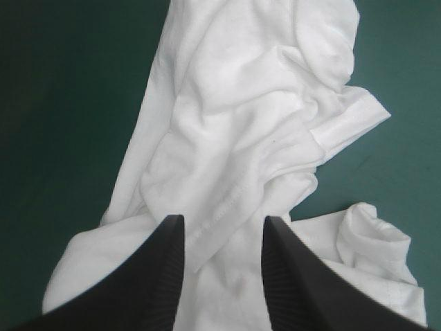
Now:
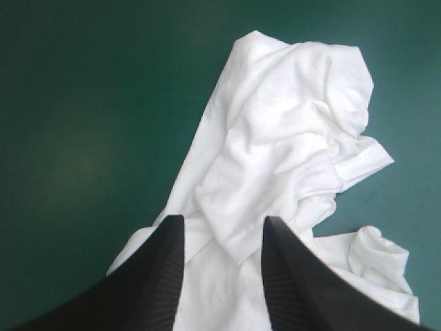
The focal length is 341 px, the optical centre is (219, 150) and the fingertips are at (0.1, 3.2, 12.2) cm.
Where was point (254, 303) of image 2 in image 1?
[214, 321]
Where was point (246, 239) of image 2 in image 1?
[201, 242]
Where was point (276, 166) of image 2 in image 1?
[236, 140]
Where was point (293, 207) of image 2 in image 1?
[259, 194]
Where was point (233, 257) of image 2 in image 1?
[188, 265]
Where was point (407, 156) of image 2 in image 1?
[408, 106]
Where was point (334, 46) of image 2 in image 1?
out of view
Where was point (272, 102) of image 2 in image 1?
[226, 55]
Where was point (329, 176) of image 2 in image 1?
[305, 146]
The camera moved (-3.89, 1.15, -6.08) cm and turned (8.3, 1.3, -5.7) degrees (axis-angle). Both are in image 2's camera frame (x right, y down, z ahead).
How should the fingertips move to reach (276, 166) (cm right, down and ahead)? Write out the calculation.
Match in image 1: (236, 140)
Lens distortion: small
Without the rotation = (236, 140) rotated by (-8.3, -1.3, 5.7) degrees = (227, 191)
Parallax in x = 227 - 276 = -49 px
Pixels from centre = 227 - 219 = 8 px
Depth = (focal length × move right - pixels from centre × move ahead) / parallax = (341 × (-3.89) - 8 × (-6.08)) / (-49) = (-1326.49 - (-48.64)) / (-49) = -1277.85 / (-49) = 26.1 cm
Right of the camera = (x - centre x) × depth / focal length = (276 - 219) × 26.1 / 341 = 4.4 cm
Down from the camera = (y - centre y) × depth / focal length = (166 - 150) × 26.1 / 341 = 1.2 cm
Offset = (right, down, depth) - fingertips = (4.4, 1.2, 26.1) - (0.1, 3.2, 12.2) = (4.3, -2.0, 13.9) cm
Would the fingertips close on that exact spot? no
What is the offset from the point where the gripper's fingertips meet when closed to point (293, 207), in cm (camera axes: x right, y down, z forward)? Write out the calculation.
Match in image 1: (259, 194)
Lens distortion: small
Without the rotation = (259, 194) rotated by (-8.3, -1.3, 5.7) degrees = (245, 249)
Parallax in x = 245 - 293 = -48 px
Pixels from centre = 245 - 219 = 26 px
Depth = (focal length × move right - pixels from centre × move ahead) / parallax = (341 × (-3.89) - 26 × (-6.08)) / (-48) = (-1326.49 - (-158.08)) / (-48) = -1168.41 / (-48) = 24.3 cm
Right of the camera = (x - centre x) × depth / focal length = (293 - 219) × 24.3 / 341 = 5.3 cm
Down from the camera = (y - centre y) × depth / focal length = (207 - 150) × 24.3 / 341 = 4.1 cm
Offset = (right, down, depth) - fingertips = (5.3, 4.1, 24.3) - (0.1, 3.2, 12.2) = (5.2, 0.9, 12.1) cm
Would the fingertips close on that exact spot? no
